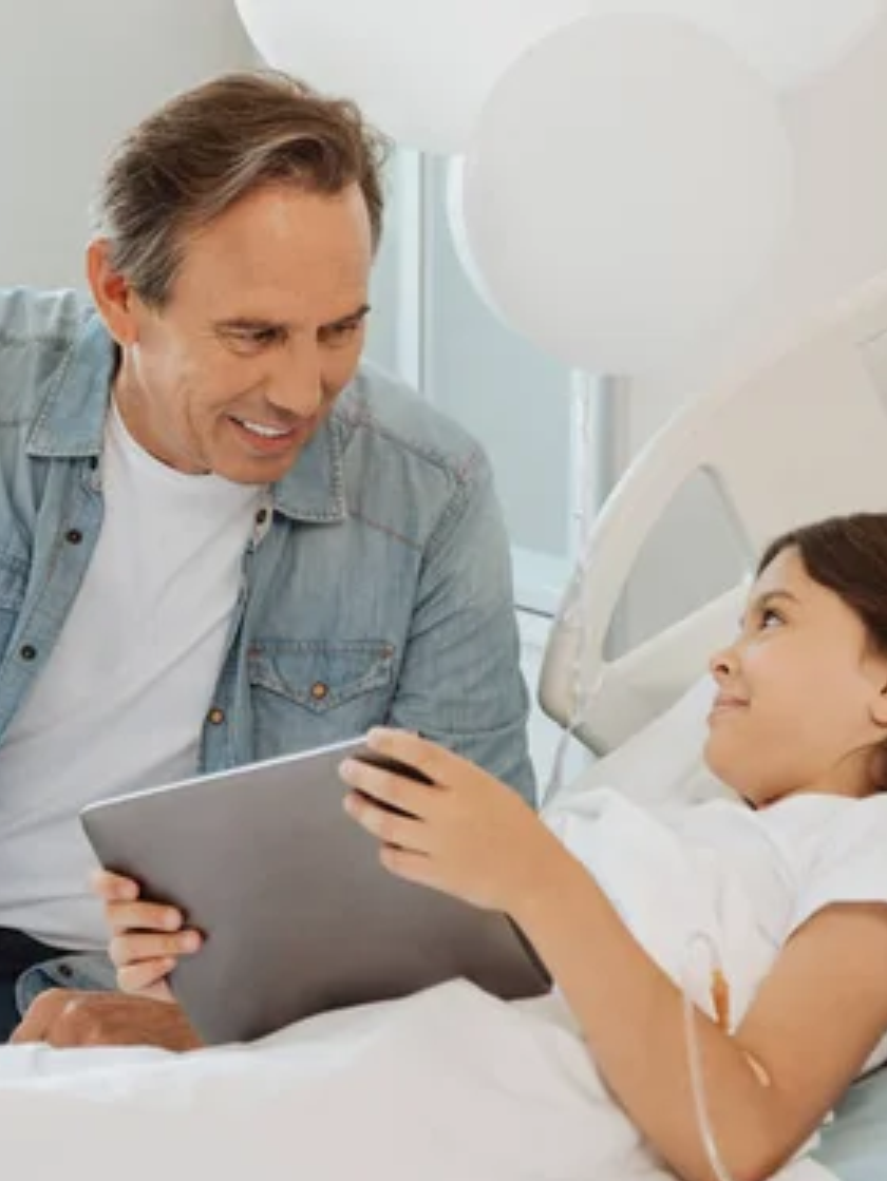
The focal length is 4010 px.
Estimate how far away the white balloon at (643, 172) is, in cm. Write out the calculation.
Opposite edges: (623, 13), (623, 374)
Real size ~ 24.3 cm
Size in pixels = 374 - 13 = 361 px
Distance from the camera = focal length * real size / size in pixels = 4010 * 24.3 / 361 = 269.9 cm
